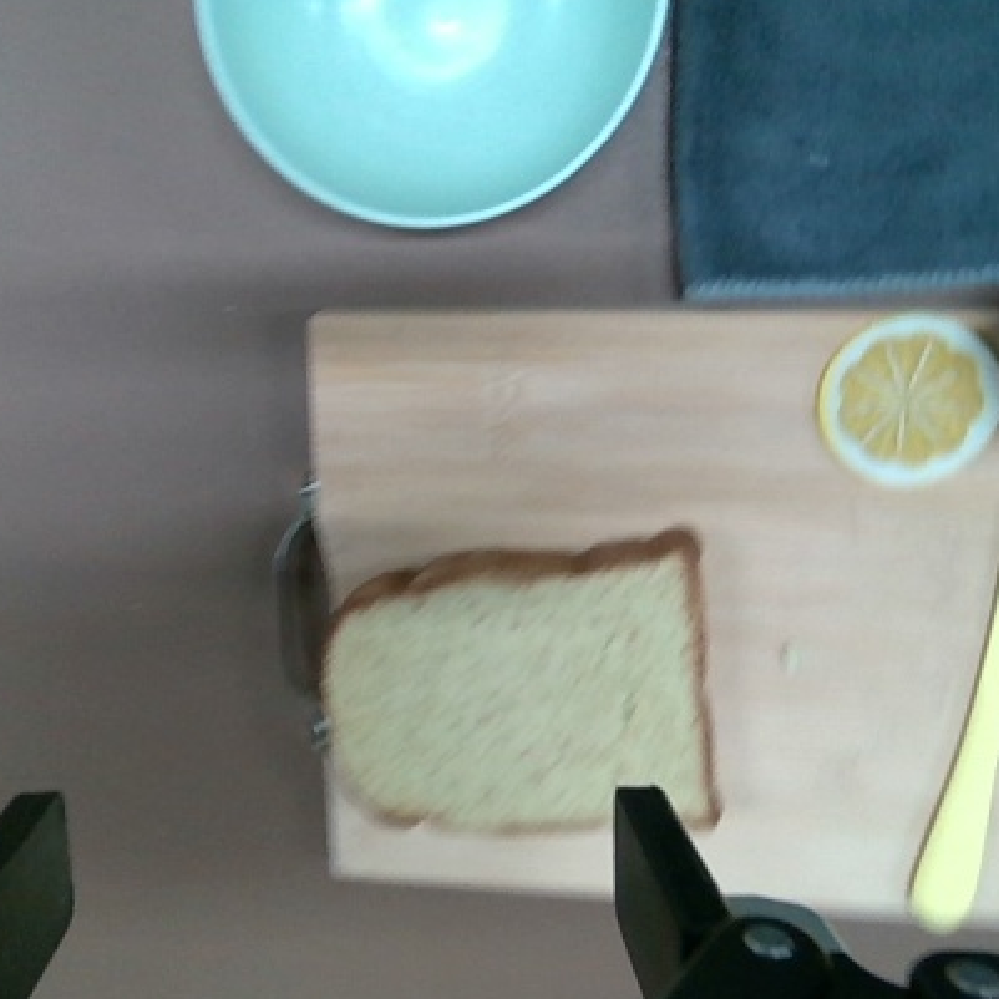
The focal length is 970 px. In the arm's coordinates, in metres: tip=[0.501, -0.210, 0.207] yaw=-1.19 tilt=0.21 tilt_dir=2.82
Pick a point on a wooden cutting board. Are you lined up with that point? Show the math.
Wooden cutting board: at (464, 427)
Going straight down, the gripper lands at: (445, 470)
Offset right in the image ~ 0.006 m
Offset up in the image ~ 0.016 m
Image right, in the arm's axes = (cos(yaw), sin(yaw)) = (cos(-1.19), sin(-1.19)) = (0.372, -0.928)
Image up, in the arm's axes = (-sin(yaw), cos(yaw)) = (0.928, 0.372)
Move = offset right * image right + offset up * image up = 0.006 * (0.372, -0.928) + 0.016 * (0.928, 0.372) = (0.017, 0.000) m
New position = tip + move = (0.501, -0.210) + (0.017, 0.000) = (0.518, -0.210) m
Length of the move = sqrt(0.017**2 + 0.000**2) = 0.017 m
Lined up (within 0.02 m)? 0.017 < 0.02, so yes
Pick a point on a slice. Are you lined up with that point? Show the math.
Slice: at (504, 686)
Going straight down, the gripper lands at: (445, 470)
Offset right in the image ~ 0.024 m
Offset up in the image ~ -0.077 m
Image right, in the arm's axes = (cos(yaw), sin(yaw)) = (cos(-1.19), sin(-1.19)) = (0.372, -0.928)
Image up, in the arm's axes = (-sin(yaw), cos(yaw)) = (0.928, 0.372)
Move = offset right * image right + offset up * image up = 0.024 * (0.372, -0.928) + (-0.077) * (0.928, 0.372) = (-0.063, -0.051) m
New position = tip + move = (0.501, -0.210) + (-0.063, -0.051) = (0.438, -0.261) m
Length of the move = sqrt((-0.063)**2 + (-0.051)**2) = 0.081 m
Lined up (within 0.02 m)? 0.081 >= 0.02, so no
